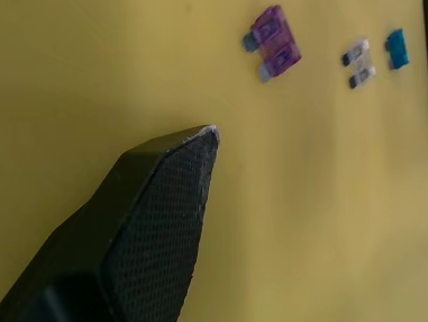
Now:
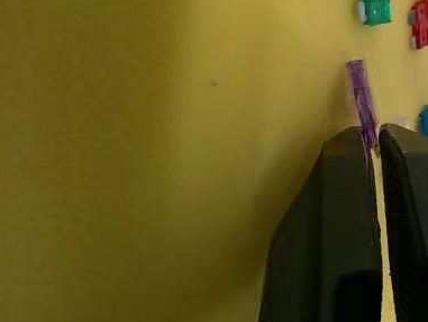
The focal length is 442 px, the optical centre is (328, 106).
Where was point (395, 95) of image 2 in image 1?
[356, 22]
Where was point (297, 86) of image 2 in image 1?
[250, 13]
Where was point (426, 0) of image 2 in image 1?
out of view
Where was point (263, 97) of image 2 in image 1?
[223, 21]
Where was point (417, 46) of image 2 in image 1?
out of view
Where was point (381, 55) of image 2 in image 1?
out of view
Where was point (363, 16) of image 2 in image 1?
out of view
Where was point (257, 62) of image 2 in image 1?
out of view
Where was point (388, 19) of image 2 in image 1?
out of view
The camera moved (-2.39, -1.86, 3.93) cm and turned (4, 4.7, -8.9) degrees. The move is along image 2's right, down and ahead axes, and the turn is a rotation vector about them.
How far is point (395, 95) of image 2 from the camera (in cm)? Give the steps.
In image 1: (356, 22)
Lens distortion: small
With the camera's turn undone = (356, 22) rotated by (-4, -4.7, 8.9) degrees = (330, 56)
Parallax in x = 330 − 395 = -65 px
Pixels from centre = 330 − 328 = 2 px
Depth = (focal length × move right − pixels from centre × move ahead) / parallax = (442 × (-2.39) − 2 × 3.93) / (-65) = (-1056.38 − 7.86) / (-65) = -1064.24 / (-65) = 16.4 cm
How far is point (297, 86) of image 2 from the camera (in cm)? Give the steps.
In image 1: (250, 13)
Lens distortion: small
With the camera's turn undone = (250, 13) rotated by (-4, -4.7, 8.9) degrees = (227, 30)
Parallax in x = 227 − 297 = -70 px
Pixels from centre = 227 − 328 = -101 px
Depth = (focal length × move right − pixels from centre × move ahead) / parallax = (442 × (-2.39) − (-101) × 3.93) / (-70) = (-1056.38 − (-396.93)) / (-70) = -659.45 / (-70) = 9.4 cm
